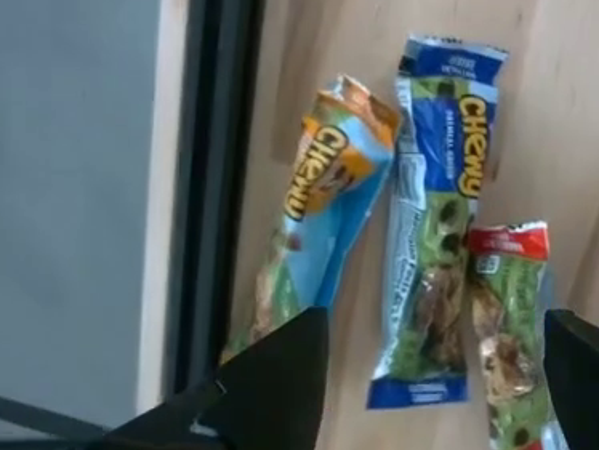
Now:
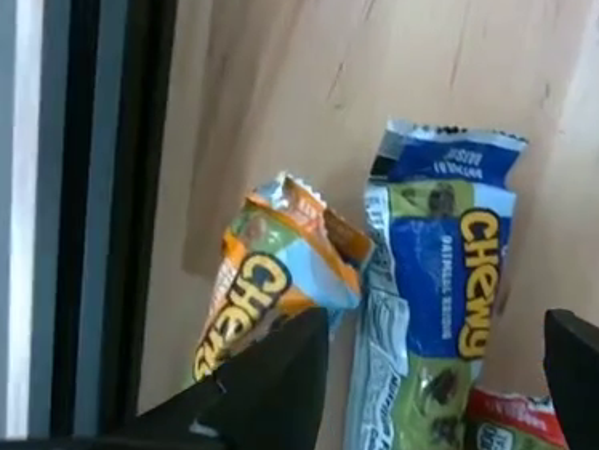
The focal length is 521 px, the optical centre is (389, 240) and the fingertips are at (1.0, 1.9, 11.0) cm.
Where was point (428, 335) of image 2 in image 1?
[438, 175]
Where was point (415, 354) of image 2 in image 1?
[429, 191]
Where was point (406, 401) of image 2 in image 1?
[424, 226]
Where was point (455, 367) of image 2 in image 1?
[457, 200]
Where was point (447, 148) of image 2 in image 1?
[450, 54]
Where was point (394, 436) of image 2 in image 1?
[418, 256]
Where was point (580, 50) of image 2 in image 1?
out of view
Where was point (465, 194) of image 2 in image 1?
[462, 86]
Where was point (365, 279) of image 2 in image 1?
[397, 144]
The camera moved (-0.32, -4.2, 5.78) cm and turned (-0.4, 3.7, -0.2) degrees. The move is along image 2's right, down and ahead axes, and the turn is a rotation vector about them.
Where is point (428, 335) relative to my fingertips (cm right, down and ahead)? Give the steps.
In image 1: (438, 175)
Lens distortion: small
Corrected for the turn = (438, 175) rotated by (0.4, -3.7, 0.2) degrees = (404, 172)
Parallax in y = 172 - 335 = -163 px
Pixels from centre = 172 - 240 = -68 px
Depth = (focal length · move down - pixels from centre · move ahead) / parallax = (521 · (-4.2) - (-68) · 5.78) / (-163) = (-2188.2 - (-393.04)) / (-163) = -1795.16 / (-163) = 11.0 cm
Right of the camera = (x - centre x) · depth / focal length = (428 - 389) · 11.0 / 521 = 0.8 cm
Down from the camera = (y - centre y) · depth / focal length = (335 - 240) · 11.0 / 521 = 2.0 cm
Offset = (right, down, depth) - fingertips = (0.8, 2.0, 11.0) - (1.0, 1.9, 11.0) = (-0.2, 0.1, 0.0) cm
If I closed now, would that point be between the fingertips? yes
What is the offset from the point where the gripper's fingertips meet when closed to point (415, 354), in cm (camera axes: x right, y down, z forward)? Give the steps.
In image 1: (429, 191)
Lens distortion: small
Corrected for the turn = (429, 191) rotated by (0.4, -3.7, 0.2) degrees = (395, 188)
Parallax in y = 188 - 354 = -166 px
Pixels from centre = 188 - 240 = -52 px
Depth = (focal length · move down - pixels from centre · move ahead) / parallax = (521 · (-4.2) - (-52) · 5.78) / (-166) = (-2188.2 - (-300.56)) / (-166) = -1887.64 / (-166) = 11.4 cm
Right of the camera = (x - centre x) · depth / focal length = (415 - 389) · 11.4 / 521 = 0.6 cm
Down from the camera = (y - centre y) · depth / focal length = (354 - 240) · 11.4 / 521 = 2.5 cm
Offset = (right, down, depth) - fingertips = (0.6, 2.5, 11.4) - (1.0, 1.9, 11.0) = (-0.4, 0.6, 0.4) cm
If I closed now, would that point be between the fingertips? yes
